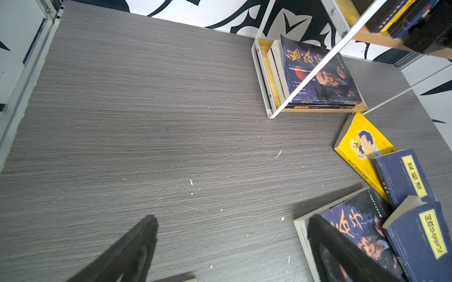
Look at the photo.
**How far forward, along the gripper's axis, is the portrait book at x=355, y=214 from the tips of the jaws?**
14.9cm

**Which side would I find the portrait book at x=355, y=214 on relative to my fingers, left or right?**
right

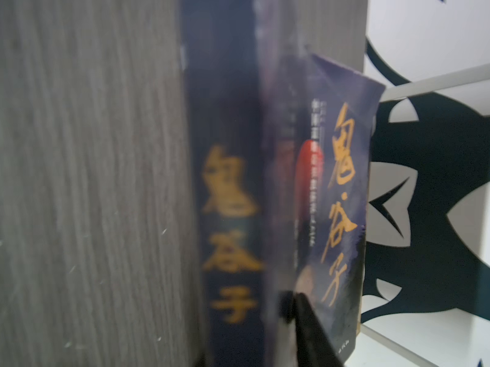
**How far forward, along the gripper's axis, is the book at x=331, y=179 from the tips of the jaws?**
5.0cm

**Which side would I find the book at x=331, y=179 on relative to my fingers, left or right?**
right

